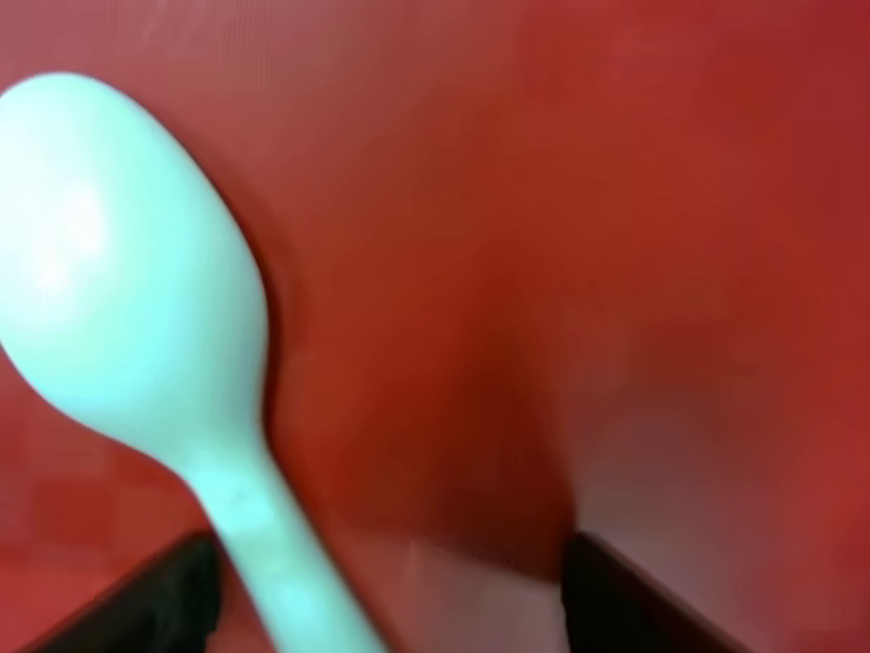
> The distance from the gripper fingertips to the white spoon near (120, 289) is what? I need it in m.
0.056 m
